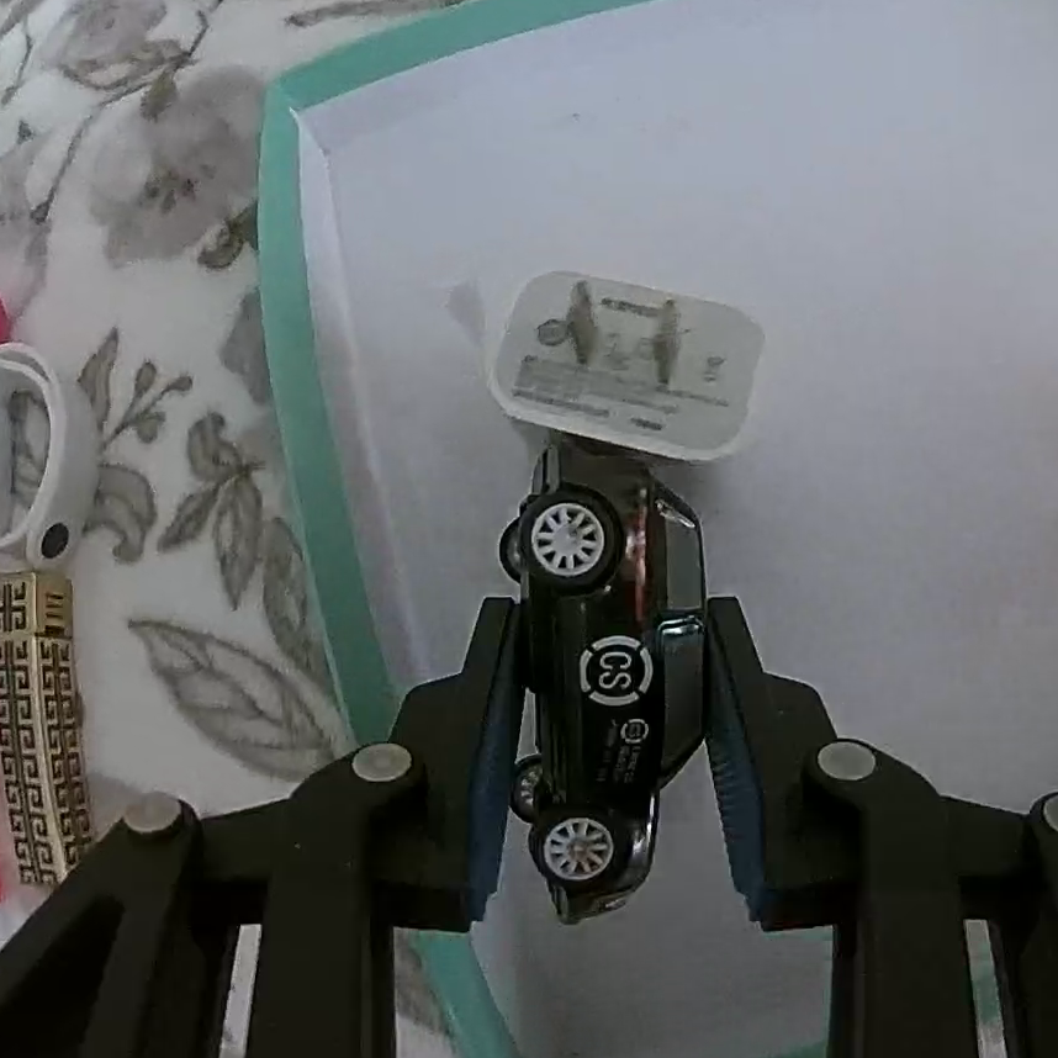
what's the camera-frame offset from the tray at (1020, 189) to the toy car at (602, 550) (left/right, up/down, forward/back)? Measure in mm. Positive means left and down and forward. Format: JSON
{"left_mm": 104, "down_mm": 76, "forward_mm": -62}

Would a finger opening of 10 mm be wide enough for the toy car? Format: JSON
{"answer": false}

